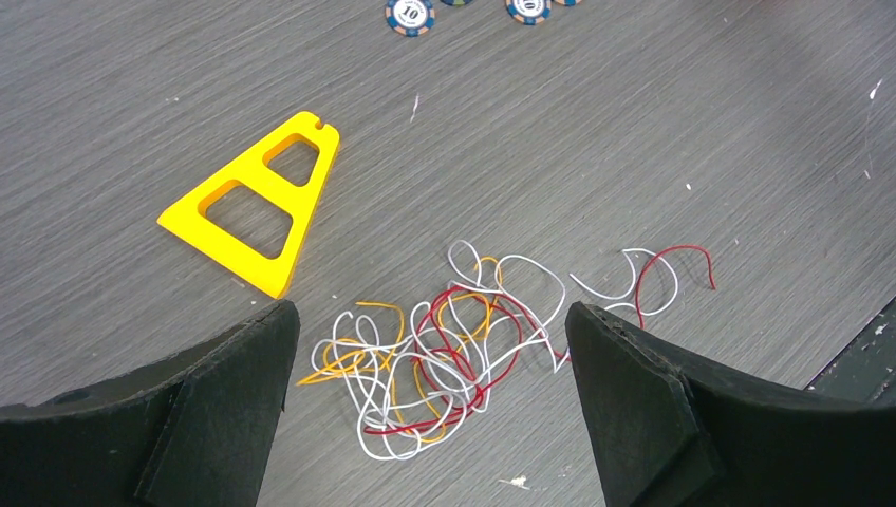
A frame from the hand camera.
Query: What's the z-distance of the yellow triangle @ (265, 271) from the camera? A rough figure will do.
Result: 31 cm
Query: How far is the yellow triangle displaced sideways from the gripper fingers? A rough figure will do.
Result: 12 cm to the left
